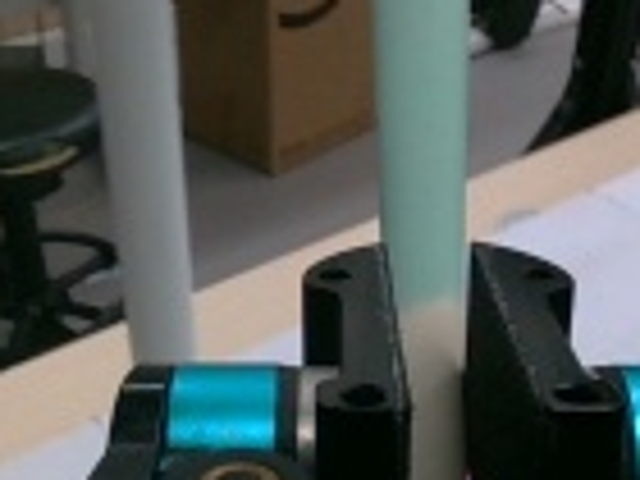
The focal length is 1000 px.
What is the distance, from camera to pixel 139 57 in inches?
10.21

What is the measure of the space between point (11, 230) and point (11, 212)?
2.9 centimetres

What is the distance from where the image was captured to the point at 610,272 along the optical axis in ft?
2.096

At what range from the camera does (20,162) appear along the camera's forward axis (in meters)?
1.219

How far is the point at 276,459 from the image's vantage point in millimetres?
74

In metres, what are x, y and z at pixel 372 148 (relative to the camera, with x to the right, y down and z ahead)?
(0.115, -0.197, 2.178)

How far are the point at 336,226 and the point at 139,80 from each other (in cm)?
165.9

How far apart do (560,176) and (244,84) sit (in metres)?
1.294

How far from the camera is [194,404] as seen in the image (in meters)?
0.084

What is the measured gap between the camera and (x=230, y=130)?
6.871 ft

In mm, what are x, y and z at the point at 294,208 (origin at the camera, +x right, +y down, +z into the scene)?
(-50, -62, 1979)

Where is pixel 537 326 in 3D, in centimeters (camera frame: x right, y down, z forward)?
(2.0, 0.8, 8.9)

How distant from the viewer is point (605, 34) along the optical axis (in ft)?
5.265

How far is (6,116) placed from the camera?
128.7 centimetres

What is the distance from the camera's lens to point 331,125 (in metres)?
2.133
